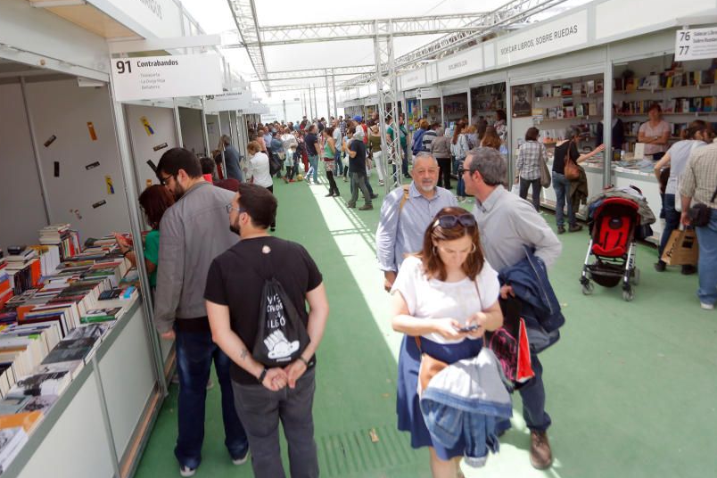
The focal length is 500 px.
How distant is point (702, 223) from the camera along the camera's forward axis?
424 cm

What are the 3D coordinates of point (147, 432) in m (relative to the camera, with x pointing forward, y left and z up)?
(3.06, 1.29, -1.18)

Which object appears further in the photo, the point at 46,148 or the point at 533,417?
the point at 46,148

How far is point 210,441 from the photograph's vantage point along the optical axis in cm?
304

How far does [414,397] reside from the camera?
85.7 inches

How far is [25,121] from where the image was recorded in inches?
159

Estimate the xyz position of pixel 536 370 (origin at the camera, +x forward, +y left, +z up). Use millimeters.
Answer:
(2658, -907, -671)

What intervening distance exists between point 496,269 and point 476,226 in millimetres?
629

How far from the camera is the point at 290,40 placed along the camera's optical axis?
38.3 ft

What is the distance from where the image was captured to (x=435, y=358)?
6.71 ft

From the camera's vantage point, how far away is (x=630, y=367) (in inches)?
141

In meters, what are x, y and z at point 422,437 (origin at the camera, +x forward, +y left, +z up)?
(2.23, -0.27, -0.86)

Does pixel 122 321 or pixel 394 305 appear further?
pixel 122 321

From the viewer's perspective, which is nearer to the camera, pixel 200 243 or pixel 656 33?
pixel 200 243

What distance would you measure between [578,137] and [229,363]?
8.39 metres

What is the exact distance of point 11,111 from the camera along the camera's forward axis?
3966mm

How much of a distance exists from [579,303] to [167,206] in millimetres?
3653

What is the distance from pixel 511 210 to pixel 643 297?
9.83 ft

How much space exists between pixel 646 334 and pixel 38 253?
14.9 ft

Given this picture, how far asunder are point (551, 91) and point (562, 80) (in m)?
0.28

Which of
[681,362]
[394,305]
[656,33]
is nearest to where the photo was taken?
[394,305]

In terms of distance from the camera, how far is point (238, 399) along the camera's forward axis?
2.15m

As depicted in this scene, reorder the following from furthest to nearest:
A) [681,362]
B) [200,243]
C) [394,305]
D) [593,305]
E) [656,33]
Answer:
[656,33], [593,305], [681,362], [200,243], [394,305]
